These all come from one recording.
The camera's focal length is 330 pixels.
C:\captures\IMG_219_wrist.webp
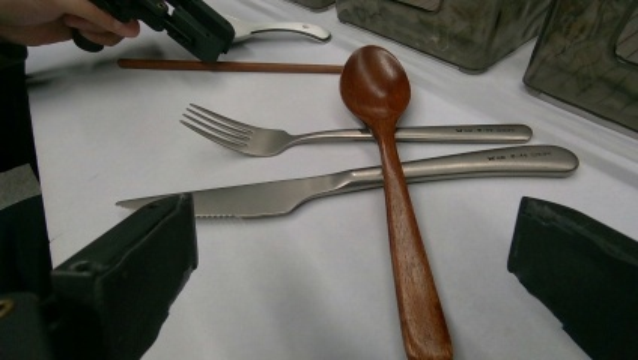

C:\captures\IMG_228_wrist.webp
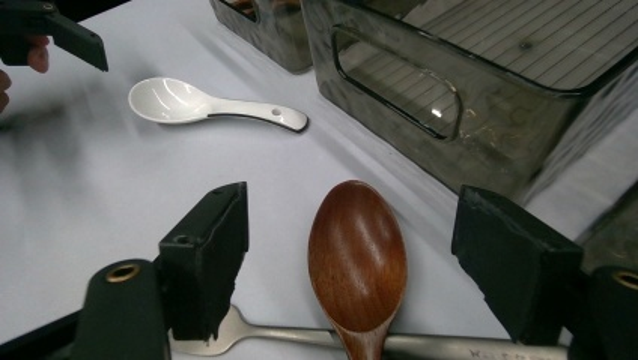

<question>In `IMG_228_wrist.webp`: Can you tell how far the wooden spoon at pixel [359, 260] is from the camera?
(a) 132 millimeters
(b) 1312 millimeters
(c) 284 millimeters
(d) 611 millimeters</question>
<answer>(a)</answer>
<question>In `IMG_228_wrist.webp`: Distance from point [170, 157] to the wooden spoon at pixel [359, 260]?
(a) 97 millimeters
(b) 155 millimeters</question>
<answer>(b)</answer>
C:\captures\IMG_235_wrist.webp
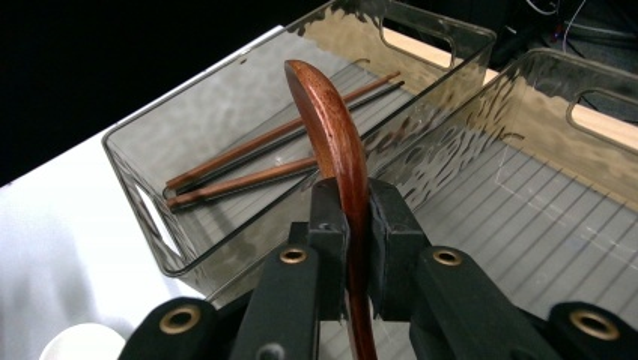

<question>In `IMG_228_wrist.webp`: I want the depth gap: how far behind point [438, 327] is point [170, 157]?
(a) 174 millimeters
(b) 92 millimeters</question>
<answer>(b)</answer>
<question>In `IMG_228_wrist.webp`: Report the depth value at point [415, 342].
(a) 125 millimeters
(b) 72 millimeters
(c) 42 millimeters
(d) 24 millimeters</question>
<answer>(a)</answer>
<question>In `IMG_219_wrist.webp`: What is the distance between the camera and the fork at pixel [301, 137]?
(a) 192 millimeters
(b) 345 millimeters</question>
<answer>(a)</answer>
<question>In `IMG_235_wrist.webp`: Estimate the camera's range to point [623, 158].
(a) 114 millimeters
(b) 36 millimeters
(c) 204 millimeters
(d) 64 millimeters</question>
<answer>(c)</answer>
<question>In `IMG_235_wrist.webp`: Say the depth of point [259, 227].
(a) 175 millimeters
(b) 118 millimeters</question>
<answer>(a)</answer>
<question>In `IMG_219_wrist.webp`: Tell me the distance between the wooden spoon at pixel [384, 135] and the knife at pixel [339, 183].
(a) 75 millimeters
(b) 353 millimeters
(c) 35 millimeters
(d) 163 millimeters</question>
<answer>(c)</answer>
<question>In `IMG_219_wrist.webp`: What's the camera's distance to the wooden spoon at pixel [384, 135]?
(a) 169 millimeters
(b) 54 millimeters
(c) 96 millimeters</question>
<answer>(a)</answer>
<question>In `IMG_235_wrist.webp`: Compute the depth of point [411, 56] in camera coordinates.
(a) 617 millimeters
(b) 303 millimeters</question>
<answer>(b)</answer>
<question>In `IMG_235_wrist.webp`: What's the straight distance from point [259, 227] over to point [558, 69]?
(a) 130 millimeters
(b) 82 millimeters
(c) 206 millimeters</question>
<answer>(c)</answer>
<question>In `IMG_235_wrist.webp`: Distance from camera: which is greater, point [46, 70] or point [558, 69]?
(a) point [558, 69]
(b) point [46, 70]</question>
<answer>(b)</answer>
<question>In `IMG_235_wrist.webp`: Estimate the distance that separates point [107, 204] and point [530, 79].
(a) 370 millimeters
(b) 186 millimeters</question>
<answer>(a)</answer>
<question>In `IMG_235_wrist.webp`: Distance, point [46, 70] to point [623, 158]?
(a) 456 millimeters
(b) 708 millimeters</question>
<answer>(b)</answer>
